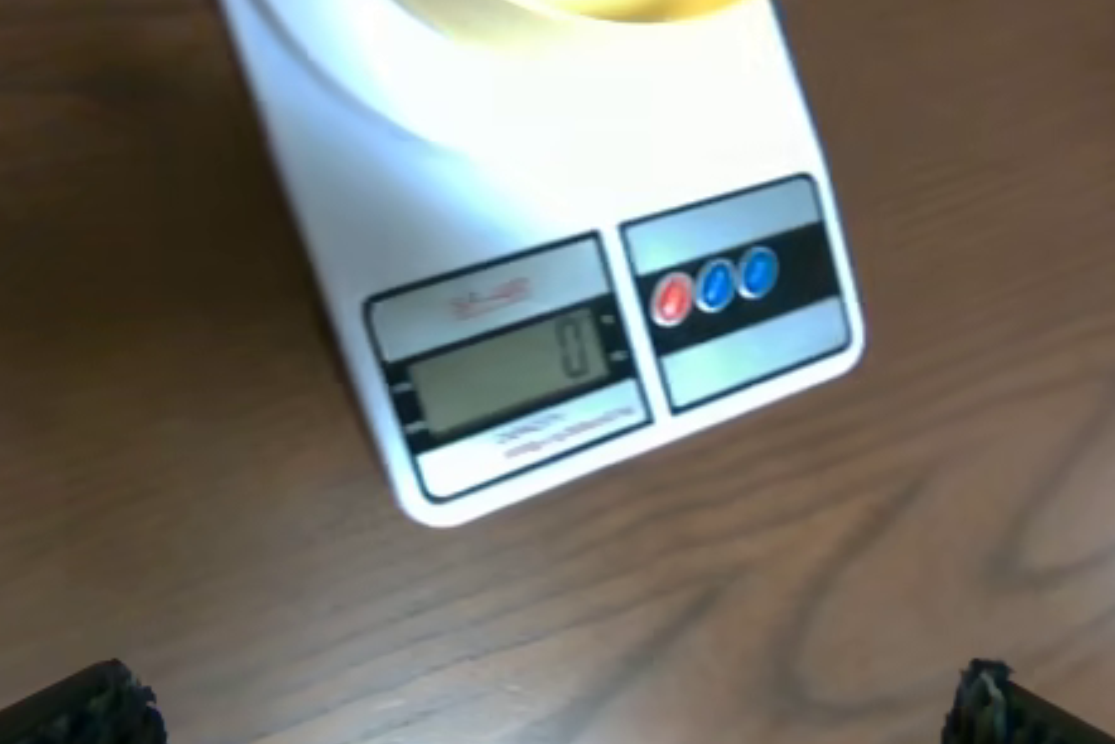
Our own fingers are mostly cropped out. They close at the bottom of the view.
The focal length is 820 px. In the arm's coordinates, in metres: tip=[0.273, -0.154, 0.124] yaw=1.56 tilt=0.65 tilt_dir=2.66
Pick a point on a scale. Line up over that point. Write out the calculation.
Scale: at (563, 203)
Going straight down, the gripper lands at: (392, 612)
Gap right in the picture: about 0.038 m
Gap up in the picture: about 0.109 m
Picture right, in the arm's axes = (cos(yaw), sin(yaw)) = (cos(1.56), sin(1.56)) = (0.011, 1.000)
Picture up, in the arm's axes = (-sin(yaw), cos(yaw)) = (-1.000, 0.011)
Move = gap right * picture right + gap up * picture up = 0.038 * (0.011, 1.000) + 0.109 * (-1.000, 0.011) = (-0.109, 0.039) m
Target = tip + move = (0.273, -0.154) + (-0.109, 0.039) = (0.164, -0.115) m
Length of the move = sqrt((-0.109)^2 + 0.039^2) = 0.116 m
Lined up before moving (within 0.02 m)? 0.116 >= 0.02, so no
